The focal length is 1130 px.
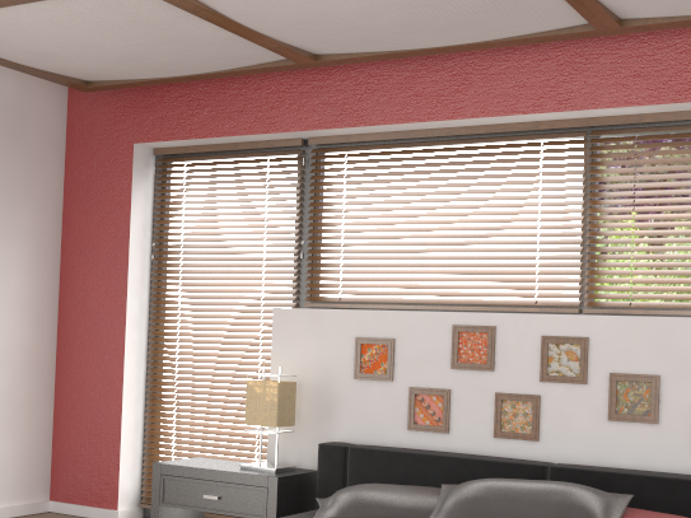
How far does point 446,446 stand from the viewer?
516 centimetres

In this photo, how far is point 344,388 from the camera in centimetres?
541

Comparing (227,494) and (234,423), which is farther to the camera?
(234,423)

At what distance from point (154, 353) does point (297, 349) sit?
1104 mm

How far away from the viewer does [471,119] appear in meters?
5.36

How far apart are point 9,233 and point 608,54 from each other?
320cm

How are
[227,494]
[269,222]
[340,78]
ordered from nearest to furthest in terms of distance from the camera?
[227,494] < [340,78] < [269,222]

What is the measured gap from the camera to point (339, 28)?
4715mm

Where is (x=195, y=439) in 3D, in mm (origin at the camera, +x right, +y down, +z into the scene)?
(-830, 1002, 6173)

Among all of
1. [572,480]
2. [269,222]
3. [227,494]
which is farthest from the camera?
[269,222]

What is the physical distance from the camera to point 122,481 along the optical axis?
6.12m

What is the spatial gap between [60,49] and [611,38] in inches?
96.0

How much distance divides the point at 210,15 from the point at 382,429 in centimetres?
204

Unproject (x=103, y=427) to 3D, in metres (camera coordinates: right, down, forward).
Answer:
(-1.35, 0.94, 6.17)

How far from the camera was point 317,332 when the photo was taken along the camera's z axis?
18.1ft

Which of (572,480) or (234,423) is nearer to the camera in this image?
(572,480)

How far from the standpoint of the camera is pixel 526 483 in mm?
4315

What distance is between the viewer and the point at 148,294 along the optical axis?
6.35 m

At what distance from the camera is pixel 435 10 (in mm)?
4442

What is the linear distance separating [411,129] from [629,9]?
135 centimetres

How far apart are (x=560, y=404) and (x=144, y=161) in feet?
8.99

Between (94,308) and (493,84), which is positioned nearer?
(493,84)

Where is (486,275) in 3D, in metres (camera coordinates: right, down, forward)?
(0.67, 0.08, 5.50)
